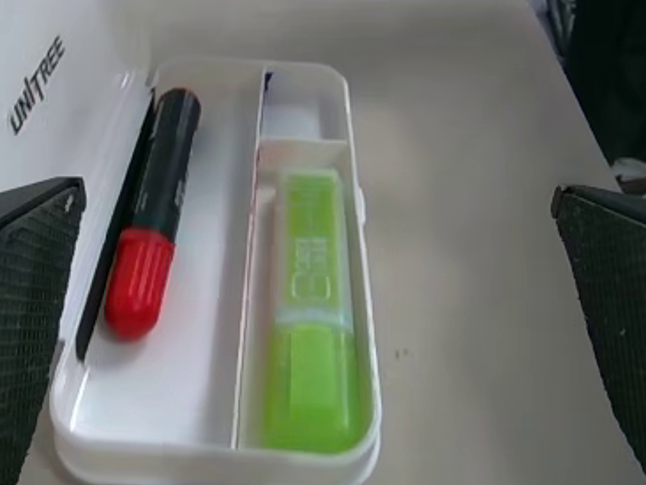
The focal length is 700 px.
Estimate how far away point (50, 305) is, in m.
0.089
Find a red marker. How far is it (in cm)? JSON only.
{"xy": [143, 256], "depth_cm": 20.6}
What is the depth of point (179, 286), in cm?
21.1
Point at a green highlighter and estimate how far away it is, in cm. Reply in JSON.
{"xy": [313, 392], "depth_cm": 17.1}
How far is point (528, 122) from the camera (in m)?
0.298
